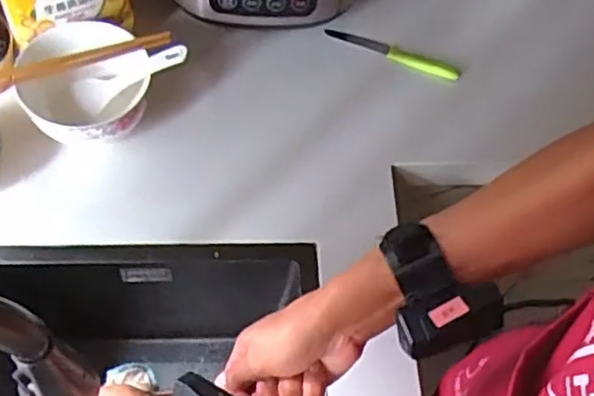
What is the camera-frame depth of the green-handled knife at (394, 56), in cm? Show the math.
Edges: (324, 32), (459, 76)
Actual size parallel to the image plane ≈ 19.3 cm
Apparent size = √((459 − 324)² + (76 − 32)²) = 142 px
Focal length ≈ 670 px
Distance = focal length × actual size / apparent size = 670 × 19.3 / 142 = 91.1 cm
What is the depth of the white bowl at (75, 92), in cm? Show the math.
Edges: (14, 86), (149, 86)
Actual size parallel to the image plane ≈ 16.0 cm
Apparent size = 149 − 14 = 135 px
Distance = focal length × actual size / apparent size = 670 × 16.0 / 135 = 79.4 cm
